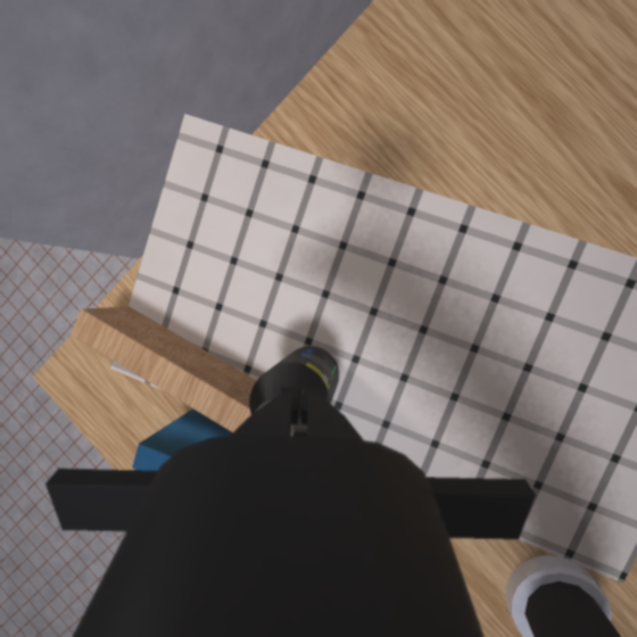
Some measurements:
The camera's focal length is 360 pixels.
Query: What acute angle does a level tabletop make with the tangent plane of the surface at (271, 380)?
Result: 60 deg
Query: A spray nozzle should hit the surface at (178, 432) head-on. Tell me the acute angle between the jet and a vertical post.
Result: 90 deg
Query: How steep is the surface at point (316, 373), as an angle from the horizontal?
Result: 89 deg
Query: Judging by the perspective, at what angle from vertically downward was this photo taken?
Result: 9 deg
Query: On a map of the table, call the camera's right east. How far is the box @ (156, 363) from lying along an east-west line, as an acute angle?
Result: 28 deg
